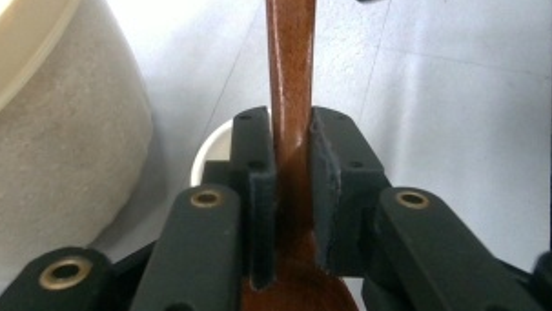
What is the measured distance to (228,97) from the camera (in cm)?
26.6

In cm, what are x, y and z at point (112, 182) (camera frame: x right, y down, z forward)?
(-8.1, 1.3, 19.0)

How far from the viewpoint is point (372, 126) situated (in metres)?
0.248

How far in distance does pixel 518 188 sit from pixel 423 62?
0.326ft

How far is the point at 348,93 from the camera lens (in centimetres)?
26.1

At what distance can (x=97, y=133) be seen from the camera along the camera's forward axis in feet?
0.550

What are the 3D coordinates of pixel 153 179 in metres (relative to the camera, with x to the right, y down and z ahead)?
(-0.075, 0.015, 0.241)

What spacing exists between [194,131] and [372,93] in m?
0.118

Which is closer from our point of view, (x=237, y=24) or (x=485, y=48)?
(x=485, y=48)

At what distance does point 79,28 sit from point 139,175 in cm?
9.6

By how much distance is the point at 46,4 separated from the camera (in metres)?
0.114

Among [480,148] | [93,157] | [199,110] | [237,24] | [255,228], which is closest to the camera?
[255,228]

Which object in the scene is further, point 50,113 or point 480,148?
point 480,148

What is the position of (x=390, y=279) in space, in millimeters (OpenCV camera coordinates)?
(23, 25, 79)

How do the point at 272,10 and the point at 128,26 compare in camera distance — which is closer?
the point at 272,10

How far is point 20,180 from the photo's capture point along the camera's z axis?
0.463 ft

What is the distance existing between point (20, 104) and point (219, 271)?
0.346ft

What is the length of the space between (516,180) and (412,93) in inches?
3.11

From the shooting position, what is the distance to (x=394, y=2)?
29.7 cm

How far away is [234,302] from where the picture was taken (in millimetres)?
58

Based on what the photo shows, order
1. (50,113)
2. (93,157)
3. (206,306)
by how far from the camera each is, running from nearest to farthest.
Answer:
1. (206,306)
2. (50,113)
3. (93,157)

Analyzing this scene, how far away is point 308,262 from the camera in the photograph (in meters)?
0.105

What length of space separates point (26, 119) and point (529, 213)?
240mm
